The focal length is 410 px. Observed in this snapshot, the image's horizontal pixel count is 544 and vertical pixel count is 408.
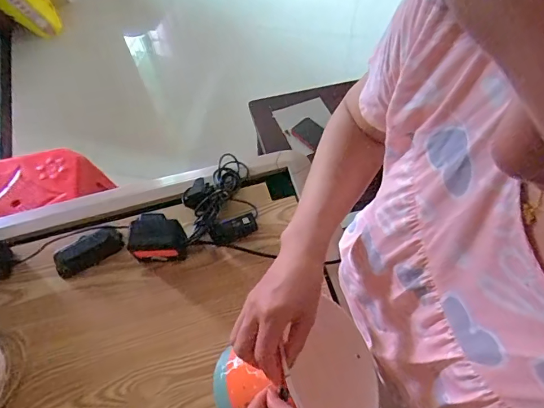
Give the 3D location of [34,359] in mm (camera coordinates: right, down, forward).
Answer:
(-349, 228, 603)

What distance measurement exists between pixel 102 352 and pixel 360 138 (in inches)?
18.64

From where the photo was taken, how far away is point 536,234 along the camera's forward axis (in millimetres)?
247

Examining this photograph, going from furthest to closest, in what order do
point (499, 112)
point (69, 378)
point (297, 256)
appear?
point (69, 378) → point (297, 256) → point (499, 112)

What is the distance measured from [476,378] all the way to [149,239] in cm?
46.5

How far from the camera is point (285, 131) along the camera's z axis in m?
1.175

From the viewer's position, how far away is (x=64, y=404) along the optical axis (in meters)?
0.564

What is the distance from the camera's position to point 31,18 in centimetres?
191.2

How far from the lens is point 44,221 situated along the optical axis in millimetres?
713

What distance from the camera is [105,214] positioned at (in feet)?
2.345

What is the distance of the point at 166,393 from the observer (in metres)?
0.568

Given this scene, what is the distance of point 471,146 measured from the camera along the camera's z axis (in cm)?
27.9

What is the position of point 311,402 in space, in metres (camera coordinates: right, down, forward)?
(0.048, 0.239, 0.495)

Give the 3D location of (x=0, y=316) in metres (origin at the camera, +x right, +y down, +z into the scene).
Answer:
(-0.414, 0.172, 0.627)

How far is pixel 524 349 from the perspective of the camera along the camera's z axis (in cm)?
26.6

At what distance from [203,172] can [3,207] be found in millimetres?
510

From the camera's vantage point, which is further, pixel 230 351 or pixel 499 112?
pixel 230 351

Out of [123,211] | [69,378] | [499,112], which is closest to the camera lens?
[499,112]

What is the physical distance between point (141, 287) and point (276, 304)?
0.342m

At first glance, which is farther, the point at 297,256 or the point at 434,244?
the point at 297,256

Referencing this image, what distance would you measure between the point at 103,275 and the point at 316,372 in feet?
1.203

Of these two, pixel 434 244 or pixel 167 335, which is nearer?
pixel 434 244

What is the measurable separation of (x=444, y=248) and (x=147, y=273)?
47.9 cm
